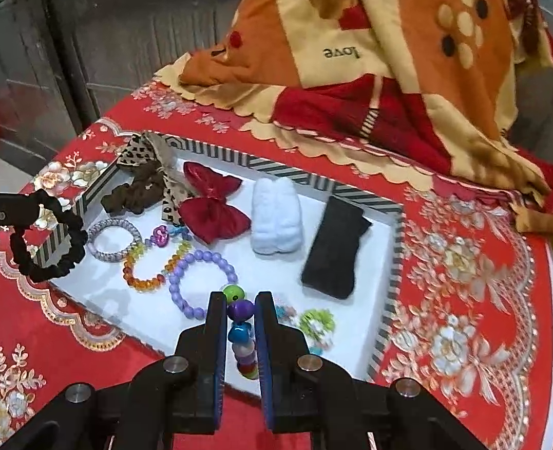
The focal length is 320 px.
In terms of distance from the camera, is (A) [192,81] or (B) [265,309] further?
(A) [192,81]

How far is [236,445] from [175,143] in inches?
13.33

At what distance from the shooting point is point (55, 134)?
4.059ft

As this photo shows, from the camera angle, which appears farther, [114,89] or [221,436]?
[114,89]

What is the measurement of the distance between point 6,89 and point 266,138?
176.2 cm

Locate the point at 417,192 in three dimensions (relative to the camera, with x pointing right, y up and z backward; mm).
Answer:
(188, 42, -392)

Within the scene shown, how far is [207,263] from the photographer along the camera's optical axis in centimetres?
30.5

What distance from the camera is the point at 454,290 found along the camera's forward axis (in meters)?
0.31

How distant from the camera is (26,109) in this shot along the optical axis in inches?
47.68

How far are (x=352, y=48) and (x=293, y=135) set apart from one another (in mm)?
189

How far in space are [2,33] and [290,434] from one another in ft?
5.75

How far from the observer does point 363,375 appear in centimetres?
23.5

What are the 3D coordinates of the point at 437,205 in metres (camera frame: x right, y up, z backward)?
(0.214, 0.025, -0.382)

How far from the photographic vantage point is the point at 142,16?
69.6cm

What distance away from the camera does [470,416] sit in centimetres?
22.2

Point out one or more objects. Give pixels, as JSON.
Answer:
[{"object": "multicoloured bead strand", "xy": [242, 335]}]

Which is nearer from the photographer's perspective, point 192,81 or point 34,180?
point 34,180

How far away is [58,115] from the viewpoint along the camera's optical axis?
1.09 meters
